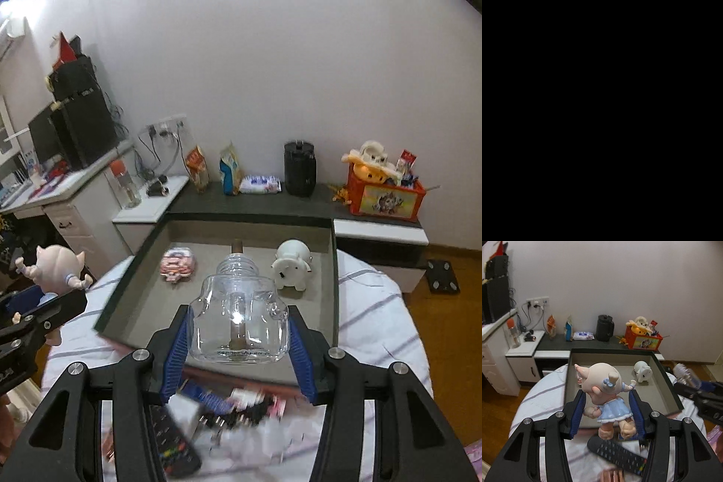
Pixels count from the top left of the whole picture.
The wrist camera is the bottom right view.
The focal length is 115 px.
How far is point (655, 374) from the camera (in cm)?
35.6
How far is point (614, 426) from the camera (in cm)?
18.8
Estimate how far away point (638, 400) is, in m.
0.09
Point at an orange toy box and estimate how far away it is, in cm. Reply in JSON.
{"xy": [643, 339], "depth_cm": 97.6}
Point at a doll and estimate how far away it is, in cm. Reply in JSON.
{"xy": [607, 389], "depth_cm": 9.2}
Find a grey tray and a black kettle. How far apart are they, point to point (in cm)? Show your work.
Grey tray: at (657, 389), depth ≈ 32.8 cm
Black kettle: at (604, 328), depth ≈ 95.5 cm
Difference in the image plane ≈ 42.0 cm
Depth difference = 95.5 − 32.8 = 62.7 cm
Total distance = √(difference in the image plane² + depth difference²) = √(42.0² + 62.7²) = 75.5 cm
